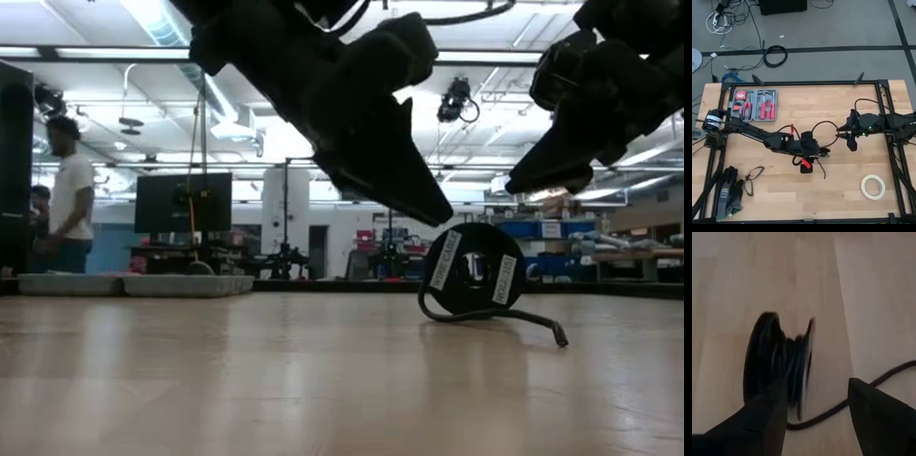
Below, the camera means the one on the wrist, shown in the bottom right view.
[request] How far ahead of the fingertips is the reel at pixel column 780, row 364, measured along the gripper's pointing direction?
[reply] Looks like 3.0 centimeters.
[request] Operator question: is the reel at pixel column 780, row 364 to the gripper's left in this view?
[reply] yes
